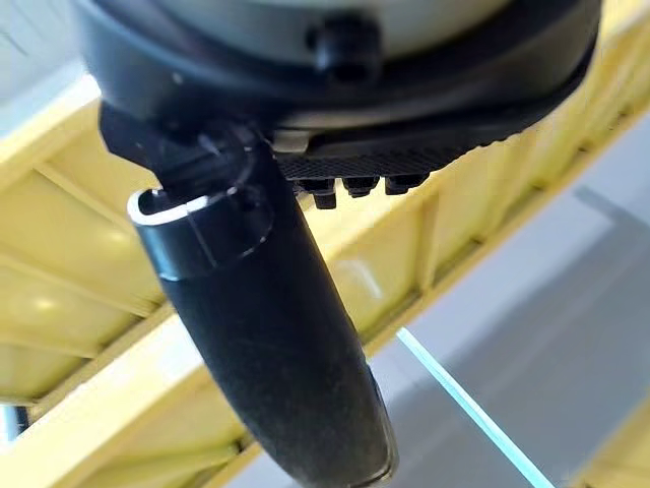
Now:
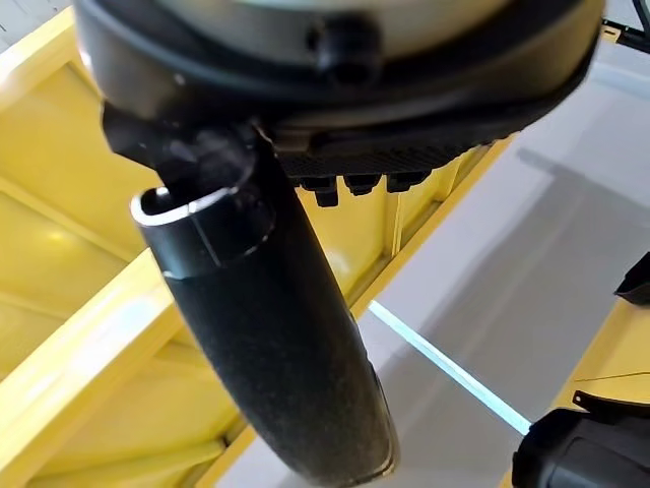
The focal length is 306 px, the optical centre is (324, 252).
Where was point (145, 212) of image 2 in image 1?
on the gripper
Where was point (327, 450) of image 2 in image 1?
on the gripper
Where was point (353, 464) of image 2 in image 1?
on the gripper
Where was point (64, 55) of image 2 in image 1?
hidden
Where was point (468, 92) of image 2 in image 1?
on the gripper
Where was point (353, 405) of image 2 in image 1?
on the gripper
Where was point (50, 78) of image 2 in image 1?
hidden
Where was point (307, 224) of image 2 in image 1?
on the gripper
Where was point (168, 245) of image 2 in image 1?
on the gripper
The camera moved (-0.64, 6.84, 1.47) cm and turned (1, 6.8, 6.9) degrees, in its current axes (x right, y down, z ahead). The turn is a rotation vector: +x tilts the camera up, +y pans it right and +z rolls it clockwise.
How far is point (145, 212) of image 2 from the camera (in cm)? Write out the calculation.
In image 1: it moves with the camera, so can't triangulate
Depth by eye: about 5.7 cm
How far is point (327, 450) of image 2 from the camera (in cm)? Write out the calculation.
In image 1: it moves with the camera, so can't triangulate
Depth by eye: about 7.5 cm
